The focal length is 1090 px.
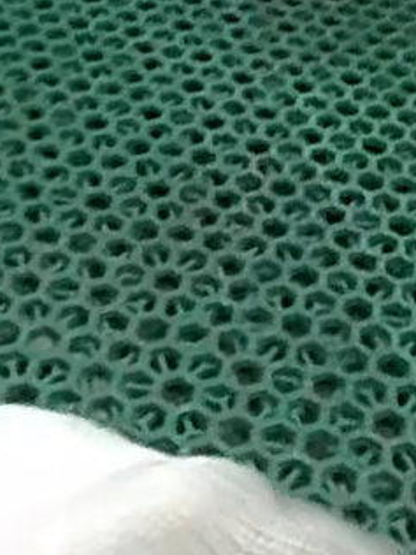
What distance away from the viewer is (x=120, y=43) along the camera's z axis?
436mm

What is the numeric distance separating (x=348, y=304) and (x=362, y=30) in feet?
0.53

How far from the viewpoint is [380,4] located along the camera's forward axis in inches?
18.36

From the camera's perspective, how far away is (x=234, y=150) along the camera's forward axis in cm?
38.9

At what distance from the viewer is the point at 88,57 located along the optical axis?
1.394ft

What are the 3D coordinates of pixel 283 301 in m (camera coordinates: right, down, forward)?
(0.024, 0.007, 0.340)

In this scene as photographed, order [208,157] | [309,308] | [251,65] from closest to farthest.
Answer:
1. [309,308]
2. [208,157]
3. [251,65]

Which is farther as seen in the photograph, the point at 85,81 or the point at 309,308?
the point at 85,81

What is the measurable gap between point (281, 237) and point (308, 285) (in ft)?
0.07

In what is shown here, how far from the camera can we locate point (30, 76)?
16.33 inches

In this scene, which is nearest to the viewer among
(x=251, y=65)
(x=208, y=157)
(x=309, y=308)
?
(x=309, y=308)

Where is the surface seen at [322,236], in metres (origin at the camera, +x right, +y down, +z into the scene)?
(0.038, -0.014, 0.359)

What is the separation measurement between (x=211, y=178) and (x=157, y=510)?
0.858ft

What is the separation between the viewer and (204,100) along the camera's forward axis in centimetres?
40.9

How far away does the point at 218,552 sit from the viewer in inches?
5.01

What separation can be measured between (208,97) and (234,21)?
0.06m

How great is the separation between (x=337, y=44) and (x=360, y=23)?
21mm

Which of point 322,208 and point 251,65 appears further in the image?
point 251,65

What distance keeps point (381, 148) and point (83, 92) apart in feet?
0.37

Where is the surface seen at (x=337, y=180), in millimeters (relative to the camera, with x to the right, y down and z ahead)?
(46, -34, 380)

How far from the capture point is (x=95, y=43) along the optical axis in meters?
0.43

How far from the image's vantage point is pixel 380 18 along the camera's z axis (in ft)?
1.51

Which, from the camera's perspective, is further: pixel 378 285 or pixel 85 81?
pixel 85 81
